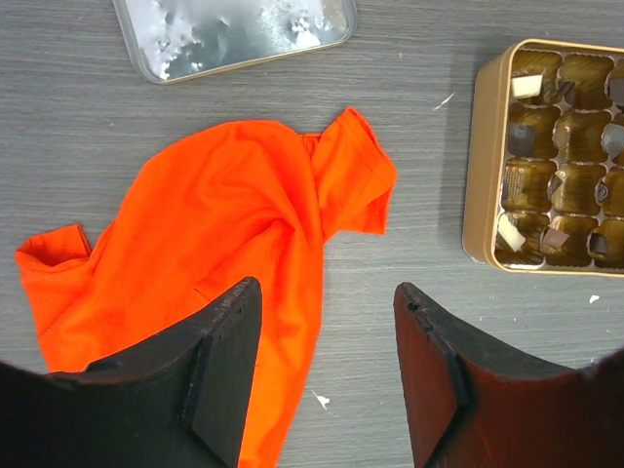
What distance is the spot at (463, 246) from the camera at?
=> I'd estimate 37.9 cm.
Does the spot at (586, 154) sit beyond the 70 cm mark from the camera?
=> No
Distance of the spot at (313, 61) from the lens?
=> Estimated at 35.9 cm.
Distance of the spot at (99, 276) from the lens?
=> I'd say 34.6 cm.
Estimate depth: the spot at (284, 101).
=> 36.1 cm or so.
